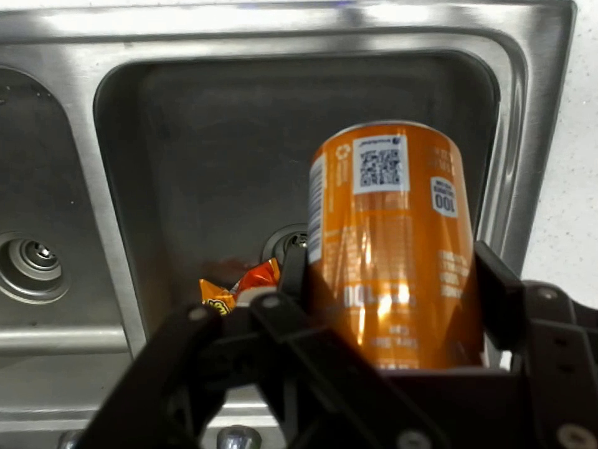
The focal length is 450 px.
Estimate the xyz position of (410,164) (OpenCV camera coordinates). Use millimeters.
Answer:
(36, -19, 145)

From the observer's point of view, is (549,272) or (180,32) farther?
(549,272)

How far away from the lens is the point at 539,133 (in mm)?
405

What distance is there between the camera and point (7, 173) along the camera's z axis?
1.843ft

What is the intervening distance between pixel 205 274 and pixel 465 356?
20.93 inches

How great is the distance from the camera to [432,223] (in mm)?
138

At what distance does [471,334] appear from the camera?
0.131m

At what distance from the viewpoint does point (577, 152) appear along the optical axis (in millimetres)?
413

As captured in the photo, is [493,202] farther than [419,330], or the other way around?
[493,202]

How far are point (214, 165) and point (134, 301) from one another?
0.181m

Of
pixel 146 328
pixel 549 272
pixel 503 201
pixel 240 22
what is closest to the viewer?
pixel 240 22

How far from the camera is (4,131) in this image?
53.4 cm

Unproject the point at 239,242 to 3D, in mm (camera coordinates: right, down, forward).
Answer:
(-80, 24, 608)

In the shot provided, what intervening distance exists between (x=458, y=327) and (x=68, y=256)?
24.20 inches

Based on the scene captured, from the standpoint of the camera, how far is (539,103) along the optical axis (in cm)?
39.1

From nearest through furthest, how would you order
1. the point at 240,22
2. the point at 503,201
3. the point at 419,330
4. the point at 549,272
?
the point at 419,330 → the point at 240,22 → the point at 503,201 → the point at 549,272

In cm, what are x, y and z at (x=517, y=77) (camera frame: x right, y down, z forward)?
(18.4, -12.4, 38.1)

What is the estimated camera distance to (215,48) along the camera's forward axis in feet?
1.222

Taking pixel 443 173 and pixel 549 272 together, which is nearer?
pixel 443 173

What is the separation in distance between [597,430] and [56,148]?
591 millimetres

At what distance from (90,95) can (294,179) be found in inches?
9.95

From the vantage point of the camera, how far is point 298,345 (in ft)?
0.314

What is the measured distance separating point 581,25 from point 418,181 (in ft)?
1.064
